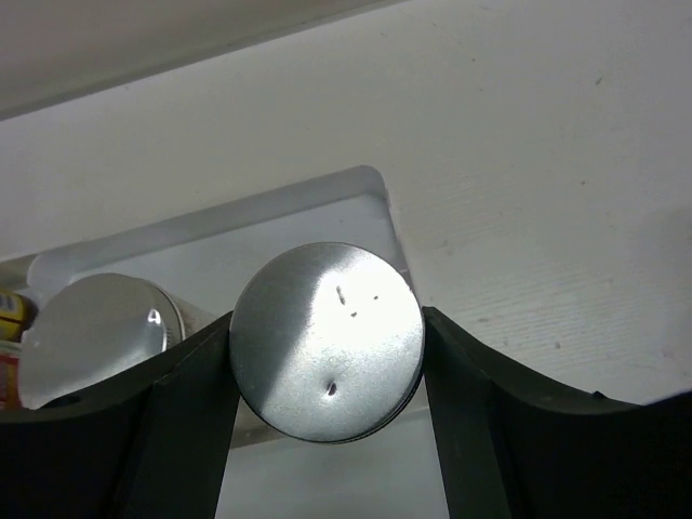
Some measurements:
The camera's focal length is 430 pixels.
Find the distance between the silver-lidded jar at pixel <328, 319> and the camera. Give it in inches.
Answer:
4.6 in
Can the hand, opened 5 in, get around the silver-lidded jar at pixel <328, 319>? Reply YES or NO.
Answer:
YES
